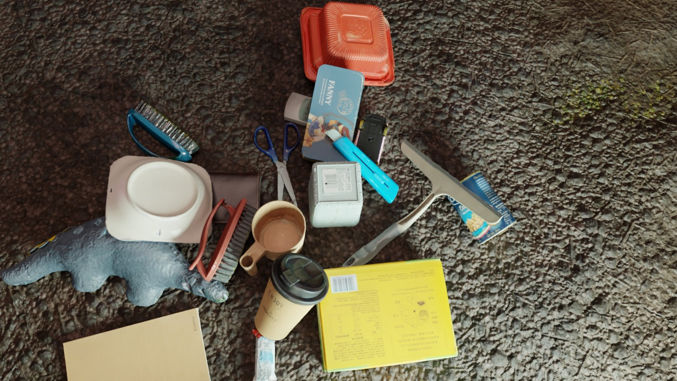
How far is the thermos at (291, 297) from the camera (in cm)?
74.5
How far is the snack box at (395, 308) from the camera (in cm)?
78.6
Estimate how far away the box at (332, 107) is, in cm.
86.8
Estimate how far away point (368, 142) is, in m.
0.879
